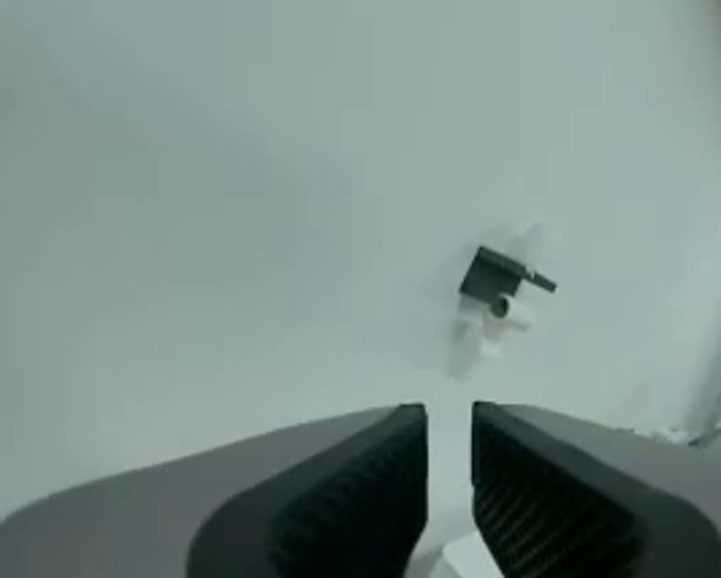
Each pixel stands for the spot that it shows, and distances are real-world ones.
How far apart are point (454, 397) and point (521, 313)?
26.3 centimetres

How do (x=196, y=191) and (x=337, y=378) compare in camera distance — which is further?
(x=337, y=378)

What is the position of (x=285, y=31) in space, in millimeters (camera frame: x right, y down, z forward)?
(-104, -312, 447)

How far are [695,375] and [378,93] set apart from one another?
9.033 ft

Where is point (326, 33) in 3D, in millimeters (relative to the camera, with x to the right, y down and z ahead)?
(-55, -325, 469)

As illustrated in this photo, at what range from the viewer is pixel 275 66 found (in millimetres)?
462

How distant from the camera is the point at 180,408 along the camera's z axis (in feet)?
1.94

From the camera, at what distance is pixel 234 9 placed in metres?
0.41

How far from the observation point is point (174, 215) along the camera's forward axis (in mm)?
489

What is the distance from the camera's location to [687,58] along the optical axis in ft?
3.00

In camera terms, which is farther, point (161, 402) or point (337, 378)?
point (337, 378)

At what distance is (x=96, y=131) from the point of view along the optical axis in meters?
0.41

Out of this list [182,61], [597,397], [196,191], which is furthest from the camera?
[597,397]

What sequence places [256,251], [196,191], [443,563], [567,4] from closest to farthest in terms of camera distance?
[196,191]
[256,251]
[567,4]
[443,563]

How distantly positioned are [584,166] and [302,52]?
2.290ft

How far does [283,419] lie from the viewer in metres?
0.68

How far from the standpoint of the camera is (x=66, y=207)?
0.43 m

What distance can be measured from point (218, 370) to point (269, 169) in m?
0.29

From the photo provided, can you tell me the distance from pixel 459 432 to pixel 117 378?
27.81 inches

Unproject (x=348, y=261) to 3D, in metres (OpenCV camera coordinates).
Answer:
(-0.019, -0.040, 0.629)

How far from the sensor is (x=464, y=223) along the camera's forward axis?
711mm

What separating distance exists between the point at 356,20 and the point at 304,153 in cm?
19.5

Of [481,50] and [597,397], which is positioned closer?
[481,50]
